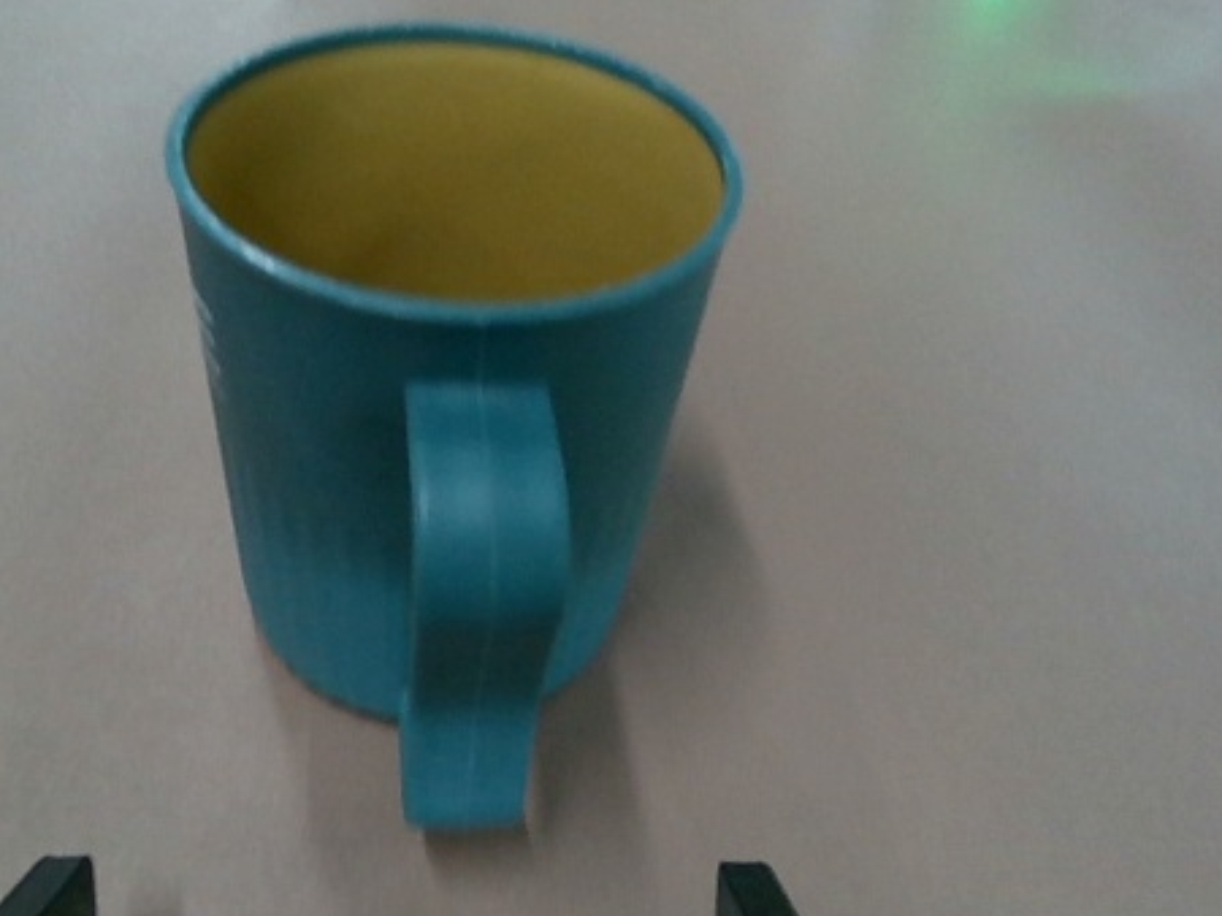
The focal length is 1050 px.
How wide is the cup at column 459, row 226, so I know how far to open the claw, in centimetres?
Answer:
7.1 cm
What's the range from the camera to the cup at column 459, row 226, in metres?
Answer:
0.196 m
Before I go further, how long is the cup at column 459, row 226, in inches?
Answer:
4.5 in
